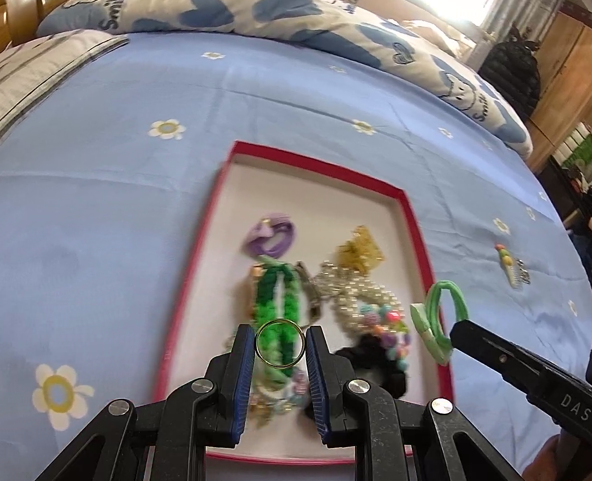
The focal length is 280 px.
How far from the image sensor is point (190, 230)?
0.746 ft

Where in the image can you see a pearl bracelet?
[360,296]

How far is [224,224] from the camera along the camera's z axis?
243 millimetres

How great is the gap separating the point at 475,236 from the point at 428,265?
201 mm

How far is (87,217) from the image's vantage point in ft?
0.653

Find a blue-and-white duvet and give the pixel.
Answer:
[246,6]

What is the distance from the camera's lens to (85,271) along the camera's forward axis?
0.171m

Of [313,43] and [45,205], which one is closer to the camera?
[45,205]

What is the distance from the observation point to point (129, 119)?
29.5 cm

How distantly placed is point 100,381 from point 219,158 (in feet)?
0.815

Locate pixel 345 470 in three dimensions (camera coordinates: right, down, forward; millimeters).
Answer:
(38, 157, 142)

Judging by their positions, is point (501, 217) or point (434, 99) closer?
point (501, 217)

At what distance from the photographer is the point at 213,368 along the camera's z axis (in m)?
0.087

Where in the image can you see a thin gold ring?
[281, 342]

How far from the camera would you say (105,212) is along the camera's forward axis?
209 mm

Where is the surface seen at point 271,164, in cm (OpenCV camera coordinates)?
(-2.7, -8.6, 30.8)

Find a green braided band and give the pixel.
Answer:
(277, 296)

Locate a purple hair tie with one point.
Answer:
[271, 237]

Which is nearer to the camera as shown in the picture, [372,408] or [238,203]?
[372,408]

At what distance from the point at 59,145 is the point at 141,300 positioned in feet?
0.820

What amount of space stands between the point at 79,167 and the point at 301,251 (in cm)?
25.6

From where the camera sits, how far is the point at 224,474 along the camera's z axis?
121 millimetres

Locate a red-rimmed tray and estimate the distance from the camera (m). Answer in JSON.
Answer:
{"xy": [410, 221], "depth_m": 0.305}
